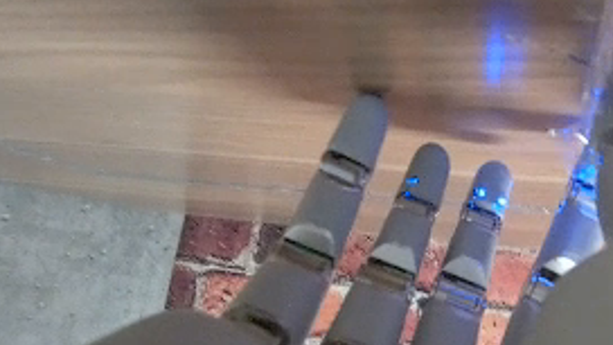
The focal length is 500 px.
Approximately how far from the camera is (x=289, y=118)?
0.198 m

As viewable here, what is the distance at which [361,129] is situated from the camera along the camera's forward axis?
0.139 meters

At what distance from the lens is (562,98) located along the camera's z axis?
0.406 ft

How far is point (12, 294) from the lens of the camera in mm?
706

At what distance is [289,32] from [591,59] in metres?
0.070

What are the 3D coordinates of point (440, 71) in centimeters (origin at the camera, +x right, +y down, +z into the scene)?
(3.4, -2.4, 12.8)

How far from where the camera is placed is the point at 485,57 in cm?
11.5

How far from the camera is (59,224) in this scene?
0.748m

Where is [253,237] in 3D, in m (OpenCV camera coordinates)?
(-0.063, 0.081, 0.705)

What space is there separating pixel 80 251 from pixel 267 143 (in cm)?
60.1

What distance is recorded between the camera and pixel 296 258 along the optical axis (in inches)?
4.44

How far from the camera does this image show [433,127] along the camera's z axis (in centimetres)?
16.7

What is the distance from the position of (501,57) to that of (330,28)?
39 millimetres

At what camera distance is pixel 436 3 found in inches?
3.99

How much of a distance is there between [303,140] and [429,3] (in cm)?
12.3

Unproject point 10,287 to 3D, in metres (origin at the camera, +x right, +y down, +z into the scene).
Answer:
(-0.322, 0.131, 0.704)
